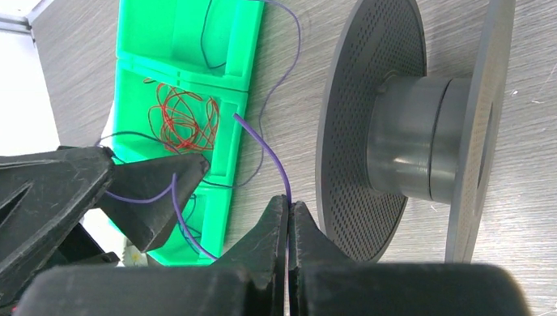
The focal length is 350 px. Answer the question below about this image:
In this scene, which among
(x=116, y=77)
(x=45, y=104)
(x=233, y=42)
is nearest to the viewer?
(x=233, y=42)

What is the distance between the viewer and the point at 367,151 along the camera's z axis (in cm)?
21.3

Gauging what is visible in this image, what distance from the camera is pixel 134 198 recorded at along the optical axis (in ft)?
0.752

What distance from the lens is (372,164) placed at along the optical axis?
0.703 feet

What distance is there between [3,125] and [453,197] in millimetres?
905

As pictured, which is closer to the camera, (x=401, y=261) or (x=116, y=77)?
(x=401, y=261)

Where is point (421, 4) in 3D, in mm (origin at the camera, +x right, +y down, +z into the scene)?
(129, -139, 311)

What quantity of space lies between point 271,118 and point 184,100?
0.146 metres

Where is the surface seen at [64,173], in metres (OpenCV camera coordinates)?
(-0.085, 0.006, 0.143)

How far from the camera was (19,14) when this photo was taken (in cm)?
78.3

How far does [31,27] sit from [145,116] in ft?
1.545

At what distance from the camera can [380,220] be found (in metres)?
0.252

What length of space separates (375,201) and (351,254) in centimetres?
4.4

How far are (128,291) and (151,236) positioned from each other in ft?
0.676

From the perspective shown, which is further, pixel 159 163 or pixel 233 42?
pixel 233 42

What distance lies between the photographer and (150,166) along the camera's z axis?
22.6 centimetres

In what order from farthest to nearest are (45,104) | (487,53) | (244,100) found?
(45,104)
(244,100)
(487,53)

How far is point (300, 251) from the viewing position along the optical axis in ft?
0.290

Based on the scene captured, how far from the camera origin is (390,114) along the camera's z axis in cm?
20.5

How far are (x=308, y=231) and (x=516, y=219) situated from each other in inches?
10.65

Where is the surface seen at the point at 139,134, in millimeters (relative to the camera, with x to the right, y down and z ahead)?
(-194, -33, 502)

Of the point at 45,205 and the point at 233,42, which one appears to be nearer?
the point at 45,205

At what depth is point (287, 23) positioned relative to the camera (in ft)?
1.297
